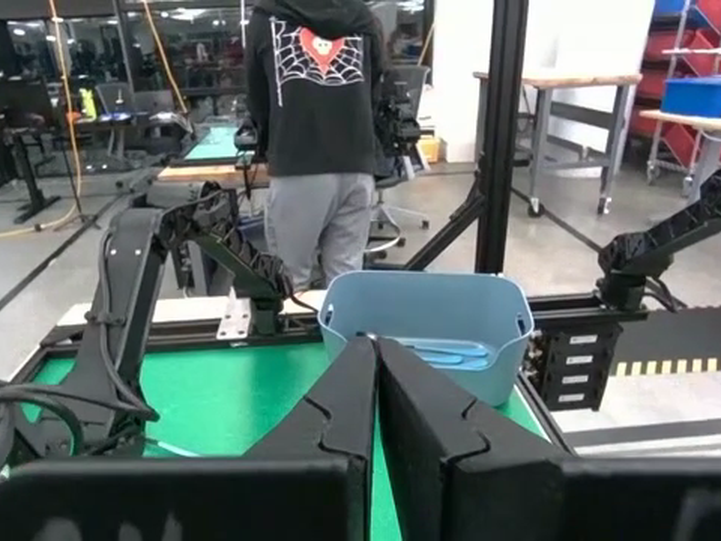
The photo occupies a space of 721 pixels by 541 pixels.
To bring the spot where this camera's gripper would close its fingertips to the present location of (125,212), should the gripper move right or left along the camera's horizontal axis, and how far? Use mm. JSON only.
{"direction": "left", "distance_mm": 217}

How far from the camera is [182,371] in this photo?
0.72 meters

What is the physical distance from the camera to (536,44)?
4.57m

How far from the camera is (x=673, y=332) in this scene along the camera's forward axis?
8.019 ft

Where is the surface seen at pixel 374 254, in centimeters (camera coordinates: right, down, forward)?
(8.2, -9.6, 300.4)

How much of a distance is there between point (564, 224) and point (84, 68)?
4244 mm

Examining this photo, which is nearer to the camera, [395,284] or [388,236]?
[395,284]

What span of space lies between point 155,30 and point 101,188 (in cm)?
147.5

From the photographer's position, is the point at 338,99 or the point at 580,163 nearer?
the point at 338,99

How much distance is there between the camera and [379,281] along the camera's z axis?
0.76 metres

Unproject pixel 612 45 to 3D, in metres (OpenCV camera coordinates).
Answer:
(1.961, -1.757, 3.931)

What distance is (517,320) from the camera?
680mm

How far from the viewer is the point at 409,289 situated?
755 mm

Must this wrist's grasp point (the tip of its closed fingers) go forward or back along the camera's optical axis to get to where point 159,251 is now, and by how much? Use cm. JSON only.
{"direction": "forward", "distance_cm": 31.8}

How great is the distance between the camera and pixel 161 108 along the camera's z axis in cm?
385.9

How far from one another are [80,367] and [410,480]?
1.223 feet

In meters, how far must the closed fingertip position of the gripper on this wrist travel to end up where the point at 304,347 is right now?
0.68

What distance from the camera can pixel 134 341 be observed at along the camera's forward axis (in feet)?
1.27

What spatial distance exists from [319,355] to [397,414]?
2.272 ft

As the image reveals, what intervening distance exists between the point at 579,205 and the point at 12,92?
4.15 meters

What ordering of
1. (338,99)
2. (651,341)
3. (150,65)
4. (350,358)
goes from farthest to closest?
(150,65), (651,341), (338,99), (350,358)

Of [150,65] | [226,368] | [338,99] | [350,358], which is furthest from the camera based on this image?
[150,65]

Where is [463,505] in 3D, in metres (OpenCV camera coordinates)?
(0.012, 0.027, 0.056)

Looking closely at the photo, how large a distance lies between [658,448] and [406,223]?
213.1cm

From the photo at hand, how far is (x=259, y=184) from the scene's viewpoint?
1951mm

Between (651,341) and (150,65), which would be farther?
(150,65)

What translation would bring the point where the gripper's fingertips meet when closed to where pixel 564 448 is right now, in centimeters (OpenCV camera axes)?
(23.6, 19.0, 47.6)
